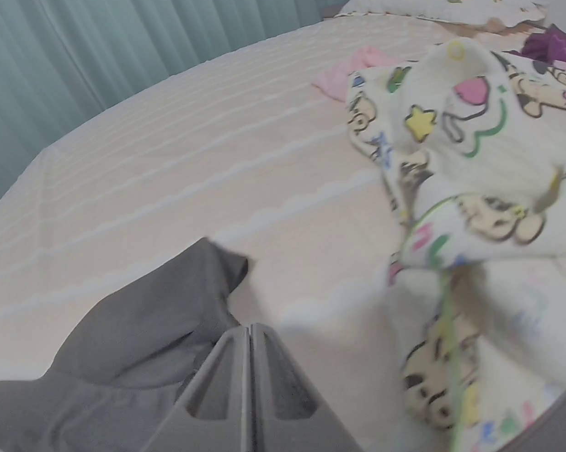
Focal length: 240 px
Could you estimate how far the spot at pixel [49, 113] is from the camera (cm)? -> 87.3 centimetres
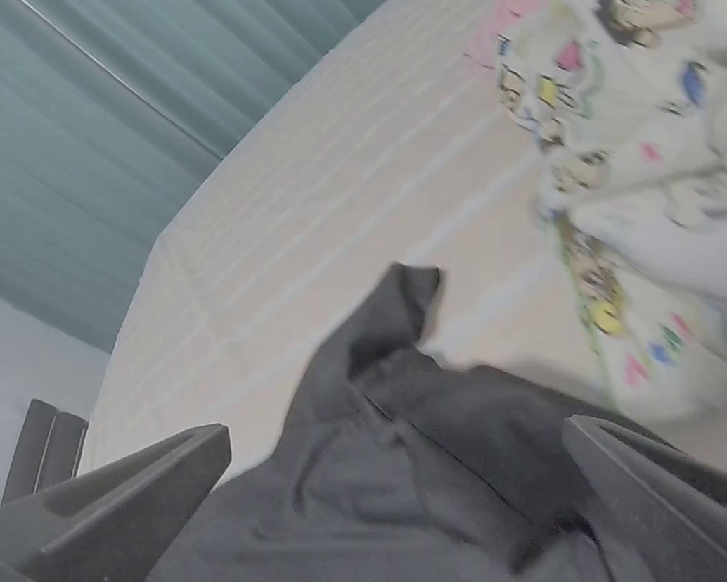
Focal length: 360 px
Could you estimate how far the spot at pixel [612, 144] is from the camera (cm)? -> 12.2 centimetres
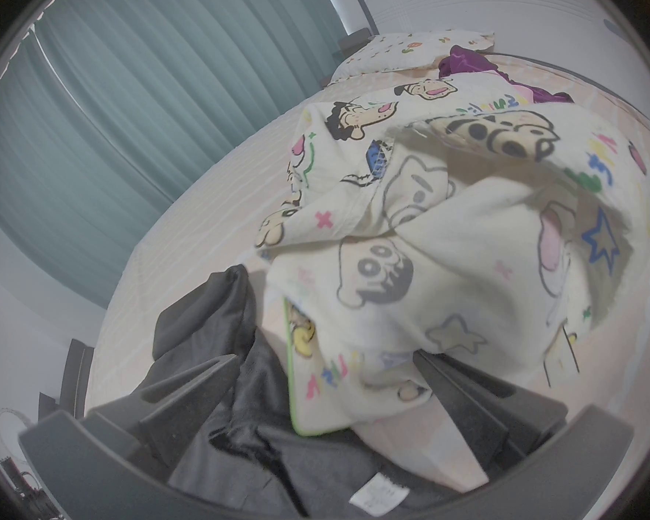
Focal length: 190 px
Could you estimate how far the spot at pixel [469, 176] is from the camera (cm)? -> 6.2 centimetres
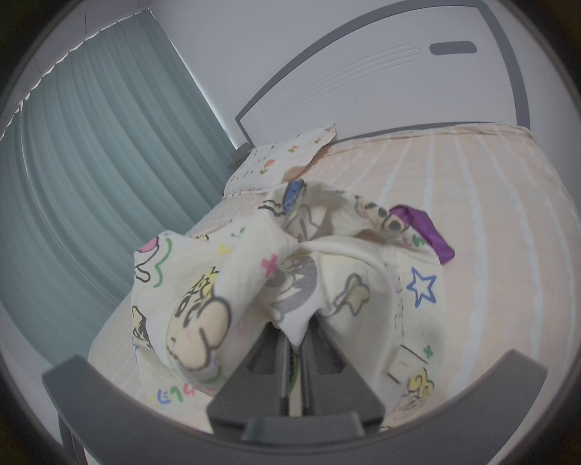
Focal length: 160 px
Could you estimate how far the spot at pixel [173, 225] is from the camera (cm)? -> 109.0 centimetres
